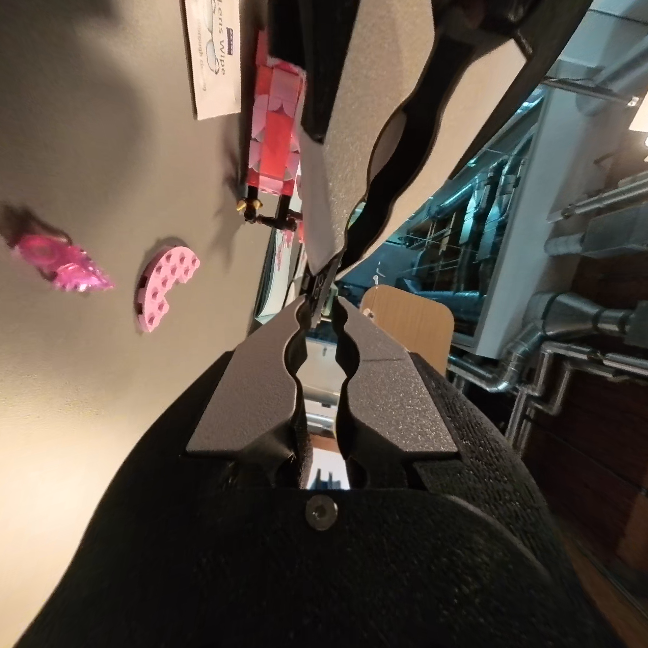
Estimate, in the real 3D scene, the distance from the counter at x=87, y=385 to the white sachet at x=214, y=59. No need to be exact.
6 inches

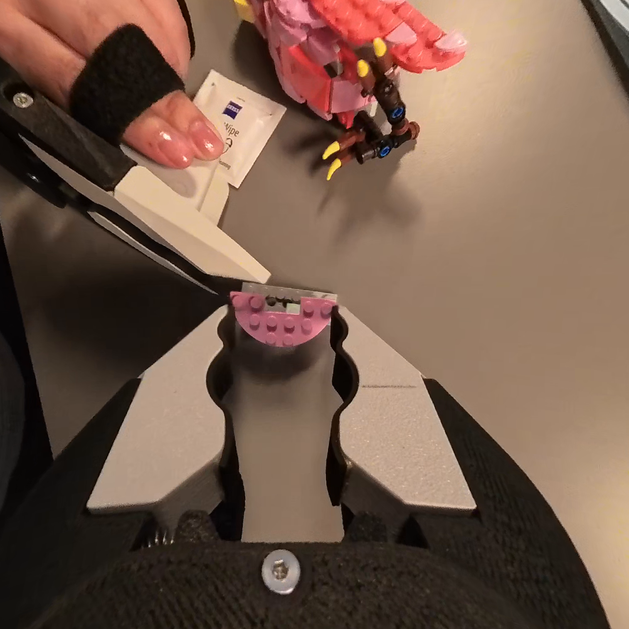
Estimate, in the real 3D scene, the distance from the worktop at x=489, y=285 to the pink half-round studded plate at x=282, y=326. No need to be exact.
4 inches

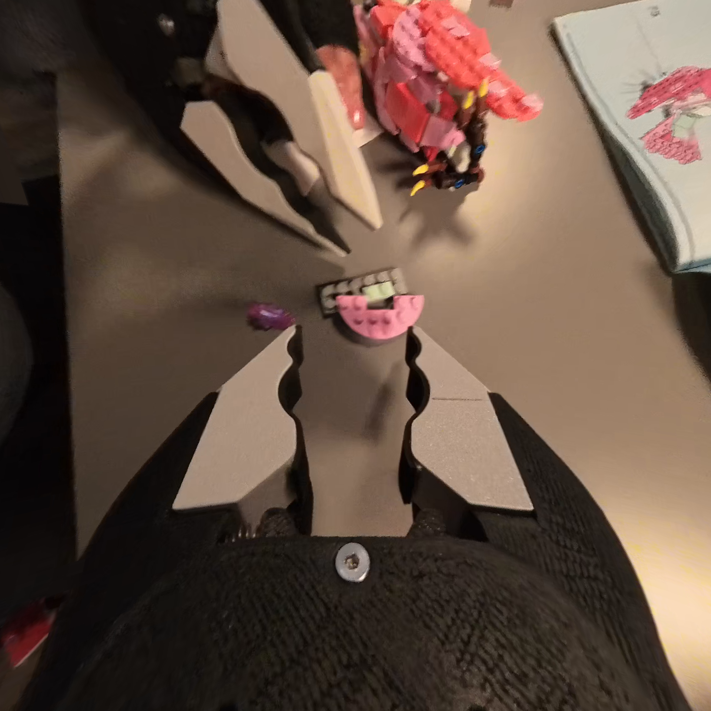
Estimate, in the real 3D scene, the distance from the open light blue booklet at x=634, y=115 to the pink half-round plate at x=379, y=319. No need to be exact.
8 inches

